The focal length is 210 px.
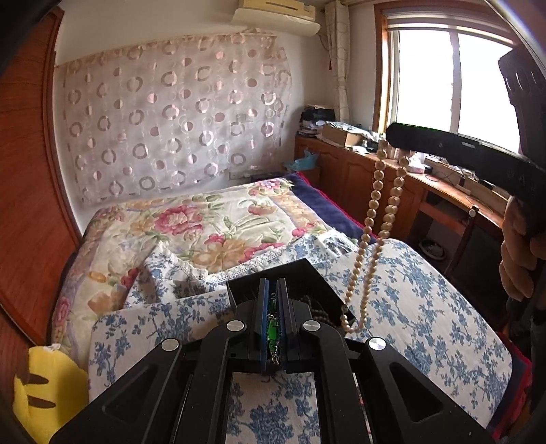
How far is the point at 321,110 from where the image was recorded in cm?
185.8

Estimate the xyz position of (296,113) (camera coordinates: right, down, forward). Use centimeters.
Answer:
(24.9, -128.0, 199.1)

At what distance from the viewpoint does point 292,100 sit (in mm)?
1895

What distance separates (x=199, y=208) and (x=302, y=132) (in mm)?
1538

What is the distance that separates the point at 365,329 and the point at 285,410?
168 millimetres

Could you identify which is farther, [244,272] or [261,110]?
[261,110]

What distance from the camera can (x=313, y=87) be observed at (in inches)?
74.54

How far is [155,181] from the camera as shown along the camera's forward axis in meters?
1.74

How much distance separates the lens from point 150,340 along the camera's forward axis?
239mm

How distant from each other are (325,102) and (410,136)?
7.877 ft

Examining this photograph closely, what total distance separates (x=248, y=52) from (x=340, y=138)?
121.9 cm

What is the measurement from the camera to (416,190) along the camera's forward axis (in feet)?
3.62

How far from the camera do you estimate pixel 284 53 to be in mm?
1555

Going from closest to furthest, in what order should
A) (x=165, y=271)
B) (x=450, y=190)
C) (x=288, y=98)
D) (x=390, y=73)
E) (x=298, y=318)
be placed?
1. (x=298, y=318)
2. (x=165, y=271)
3. (x=450, y=190)
4. (x=390, y=73)
5. (x=288, y=98)

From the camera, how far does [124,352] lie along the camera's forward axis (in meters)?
0.21

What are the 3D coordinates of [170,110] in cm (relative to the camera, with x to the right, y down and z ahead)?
(-90.5, -107.4, 146.9)

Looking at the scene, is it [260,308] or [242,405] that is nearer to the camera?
[260,308]
